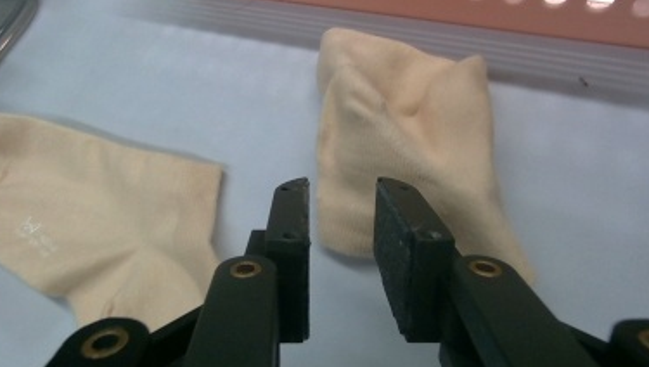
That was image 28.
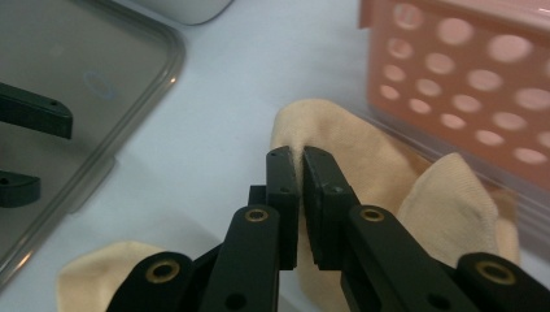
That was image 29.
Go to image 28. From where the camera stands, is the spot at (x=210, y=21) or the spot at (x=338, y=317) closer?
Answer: the spot at (x=338, y=317)
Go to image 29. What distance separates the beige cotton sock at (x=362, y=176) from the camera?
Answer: about 13.2 cm
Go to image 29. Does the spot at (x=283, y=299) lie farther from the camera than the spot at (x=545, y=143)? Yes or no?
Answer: yes
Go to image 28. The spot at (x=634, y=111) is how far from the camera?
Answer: about 15.2 cm
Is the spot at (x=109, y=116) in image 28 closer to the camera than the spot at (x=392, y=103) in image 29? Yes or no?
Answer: no
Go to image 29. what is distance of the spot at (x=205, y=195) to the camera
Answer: about 16.1 cm
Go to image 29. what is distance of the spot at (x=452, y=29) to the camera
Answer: about 8.6 cm
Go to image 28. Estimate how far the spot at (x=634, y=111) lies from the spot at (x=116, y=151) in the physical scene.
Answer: about 23.1 cm
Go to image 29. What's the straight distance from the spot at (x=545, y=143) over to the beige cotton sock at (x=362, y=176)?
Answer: about 6.6 cm
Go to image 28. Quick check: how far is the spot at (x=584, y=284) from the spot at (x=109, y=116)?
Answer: about 23.9 cm
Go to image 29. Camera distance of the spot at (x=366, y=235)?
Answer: about 6.5 cm
